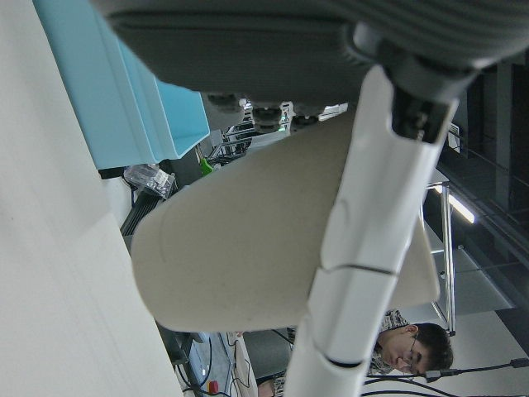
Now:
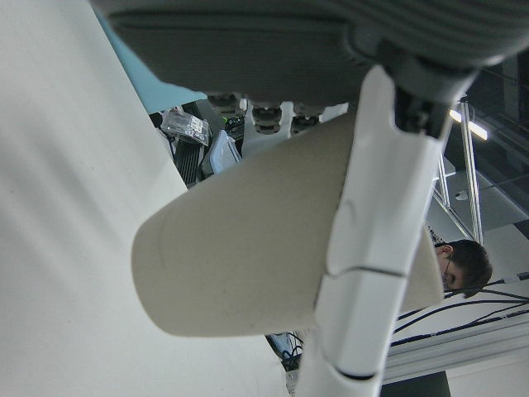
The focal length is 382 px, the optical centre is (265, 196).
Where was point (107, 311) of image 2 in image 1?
out of view
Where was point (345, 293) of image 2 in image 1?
moved
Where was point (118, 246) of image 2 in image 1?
[20, 293]
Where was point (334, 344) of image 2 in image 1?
moved
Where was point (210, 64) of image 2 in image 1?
on the gripper
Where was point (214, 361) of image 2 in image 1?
out of view
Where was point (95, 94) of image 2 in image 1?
[38, 151]
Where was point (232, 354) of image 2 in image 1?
out of view
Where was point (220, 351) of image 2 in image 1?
out of view
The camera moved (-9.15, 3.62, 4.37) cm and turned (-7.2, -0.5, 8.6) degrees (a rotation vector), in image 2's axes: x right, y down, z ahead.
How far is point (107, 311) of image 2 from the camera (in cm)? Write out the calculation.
Same point in image 1: out of view, so can't triangulate
Depth ≈ 30.1 cm
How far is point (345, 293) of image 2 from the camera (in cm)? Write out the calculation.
Same point in image 1: it moved, so can't triangulate
Depth ≈ 8.3 cm
